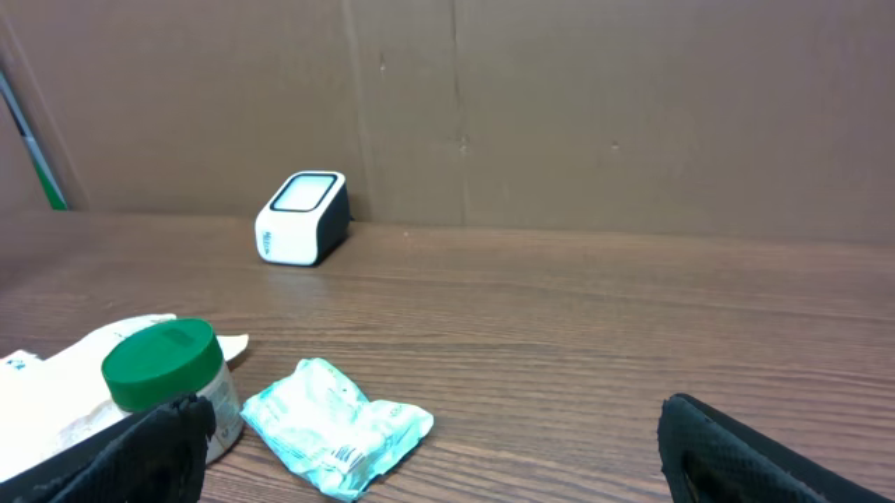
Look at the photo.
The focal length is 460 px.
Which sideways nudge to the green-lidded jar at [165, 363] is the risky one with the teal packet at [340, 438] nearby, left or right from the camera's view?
right

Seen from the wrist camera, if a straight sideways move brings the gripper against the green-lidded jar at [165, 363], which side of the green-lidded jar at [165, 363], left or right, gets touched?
right

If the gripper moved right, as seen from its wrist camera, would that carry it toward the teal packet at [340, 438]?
no

